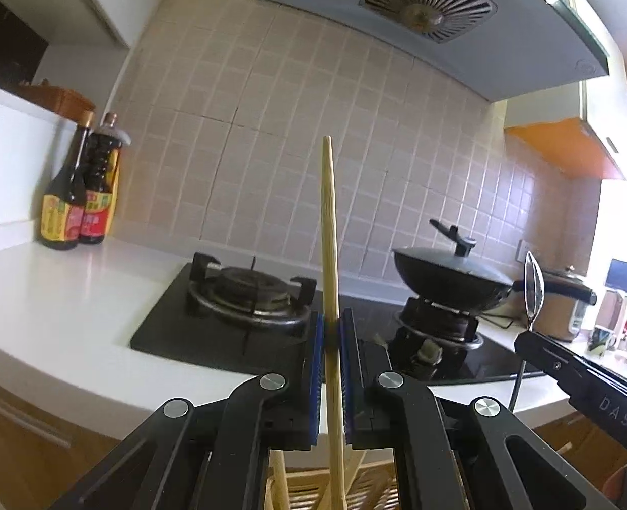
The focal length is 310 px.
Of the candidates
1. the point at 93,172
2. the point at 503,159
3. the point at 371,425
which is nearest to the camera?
the point at 371,425

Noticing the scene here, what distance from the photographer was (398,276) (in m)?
0.925

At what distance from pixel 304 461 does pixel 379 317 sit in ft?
1.512

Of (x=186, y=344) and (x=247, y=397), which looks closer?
(x=247, y=397)

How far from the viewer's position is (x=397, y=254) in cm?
65.5

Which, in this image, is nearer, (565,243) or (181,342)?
(181,342)

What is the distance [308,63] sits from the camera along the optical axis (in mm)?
745

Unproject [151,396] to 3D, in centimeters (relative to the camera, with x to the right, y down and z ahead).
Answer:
(-14.3, 12.3, 22.4)

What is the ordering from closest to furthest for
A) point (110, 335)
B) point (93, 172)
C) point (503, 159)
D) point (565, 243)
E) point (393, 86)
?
1. point (110, 335)
2. point (93, 172)
3. point (393, 86)
4. point (503, 159)
5. point (565, 243)

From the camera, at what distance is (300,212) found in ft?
2.699

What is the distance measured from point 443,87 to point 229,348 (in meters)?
0.980

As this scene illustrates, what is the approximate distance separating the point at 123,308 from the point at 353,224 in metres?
0.646

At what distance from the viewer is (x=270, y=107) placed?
0.750 meters

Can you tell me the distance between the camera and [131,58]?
2.045ft

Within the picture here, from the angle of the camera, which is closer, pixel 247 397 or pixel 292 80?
pixel 247 397

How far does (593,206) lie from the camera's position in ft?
3.059

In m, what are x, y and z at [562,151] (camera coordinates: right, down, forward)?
(0.960, -0.398, 0.863)

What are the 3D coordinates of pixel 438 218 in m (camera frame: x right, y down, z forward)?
(0.399, -0.115, 0.925)

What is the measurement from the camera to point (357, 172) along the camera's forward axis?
0.838 meters

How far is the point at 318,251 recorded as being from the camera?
2.802ft

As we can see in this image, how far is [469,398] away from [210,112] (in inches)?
32.77

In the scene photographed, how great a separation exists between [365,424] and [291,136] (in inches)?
31.39

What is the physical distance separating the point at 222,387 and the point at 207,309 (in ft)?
0.639
